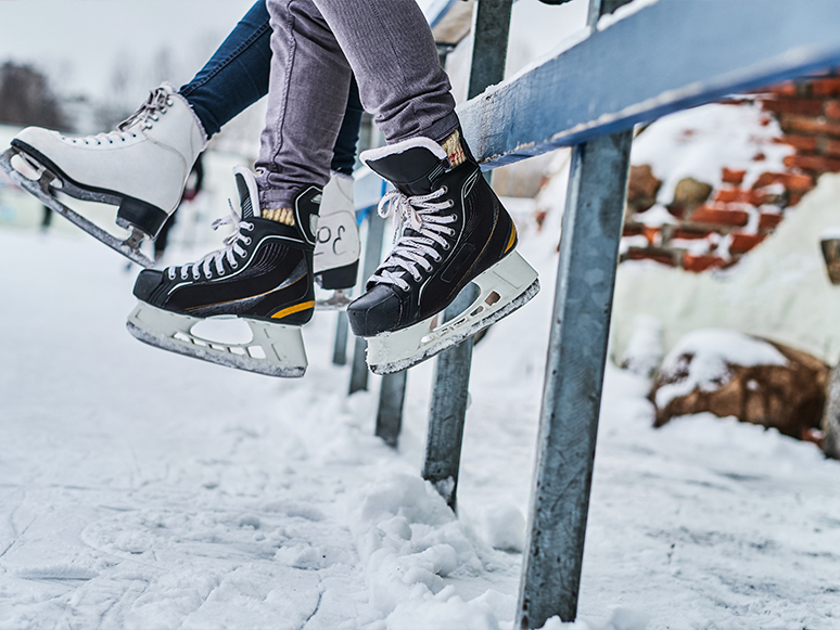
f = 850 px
**Question:** Guess how far the surface at (707, 125) is from the lens. A rough figure will do. Tell me briefly.
**Answer:** 10 feet, roughly.

**Question:** Is it the white figure skate @ (336, 243) or the snow-covered rock @ (740, 382) that's closer to the camera? Answer in a sentence.
**Answer:** The nearer one is the white figure skate.

**Question:** Distance of the red brick @ (720, 216) relative to the skate boot @ (438, 256)? A rough figure will do. Answer in a sentence.
**Answer:** I get 7 feet.

**Question:** Where along the depth axis is the surface at (91, 184), counting from the camera? A rough figure will do. Tell me briefly.
**Answer:** 4 feet, roughly.

**Question:** What depth would a depth sensor at the camera report for the skate boot @ (438, 256)? A rough figure will do. Tell me briefly.
**Answer:** Looks like 4 feet.

**Question:** Quick check: how far is the snow-covered rock @ (740, 382) from the white figure skate @ (336, 243)? A rough figure will do. Answer in a sentence.
**Answer:** My estimate is 5 feet.

**Question:** Is the separation between the red brick @ (720, 216) and the camera under 18 feet?
**Answer:** Yes

**Question:** How much distance separates the camera from the surface at (239, 40)? A rough figure will do. Answer in a sentence.
**Answer:** The surface at (239, 40) sits about 4 feet away.

